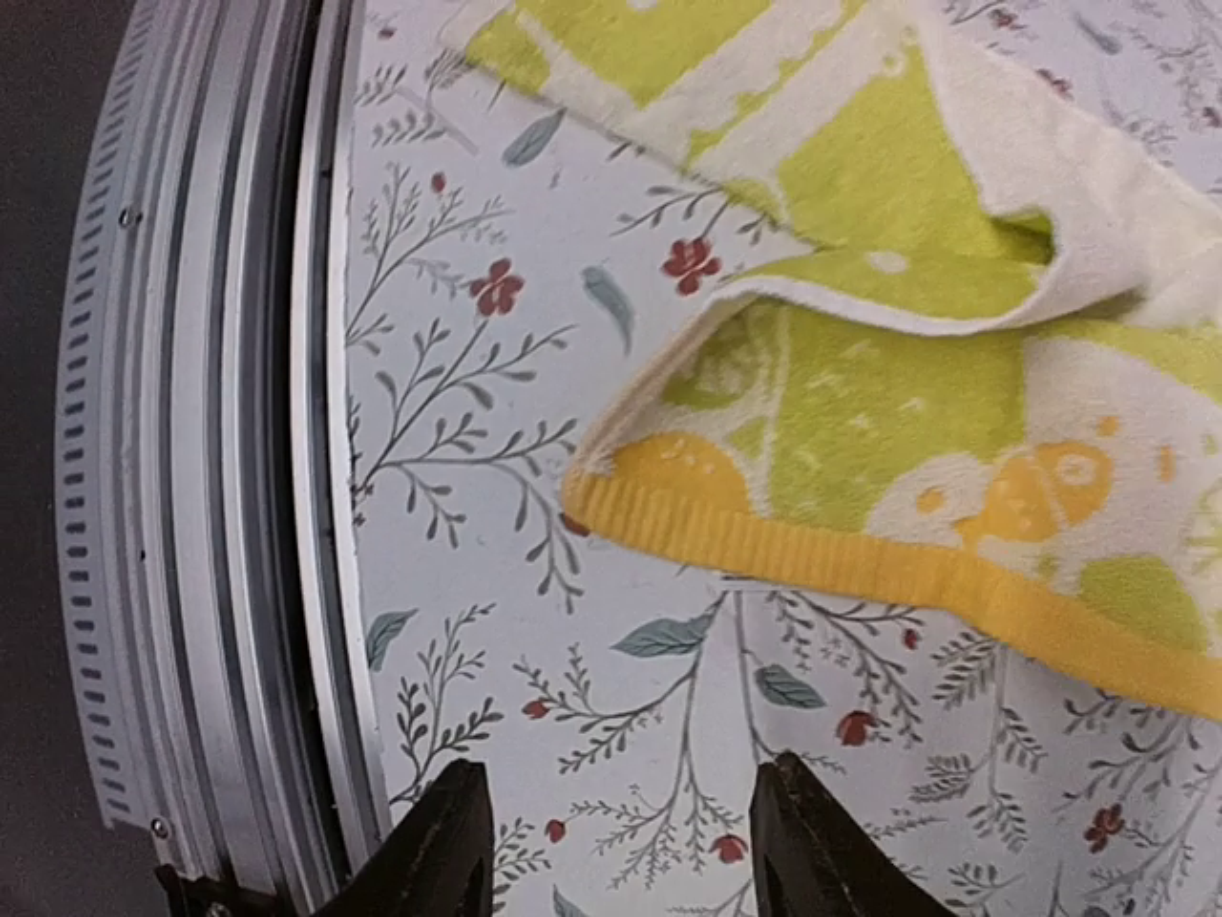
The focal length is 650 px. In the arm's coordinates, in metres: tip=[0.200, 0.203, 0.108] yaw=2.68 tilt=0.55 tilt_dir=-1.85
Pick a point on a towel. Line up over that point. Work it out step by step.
Towel: at (951, 409)
Spot straight below the gripper: (657, 659)
Error right in the image ≈ 0.089 m
Error up in the image ≈ 0.071 m
Image right, in the arm's axes = (cos(yaw), sin(yaw)) = (cos(2.68), sin(2.68)) = (-0.895, 0.445)
Image up, in the arm's axes = (-sin(yaw), cos(yaw)) = (-0.445, -0.895)
Move = error right · image right + error up · image up = 0.089 · (-0.895, 0.445) + 0.071 · (-0.445, -0.895) = (-0.111, -0.024) m
New position = tip + move = (0.200, 0.203) + (-0.111, -0.024) = (0.089, 0.179) m
Distance to move = √((-0.111)² + (-0.024)²) = 0.114 m
Lined up to begin with (within 0.02 m)? 0.114 ≥ 0.02, so no
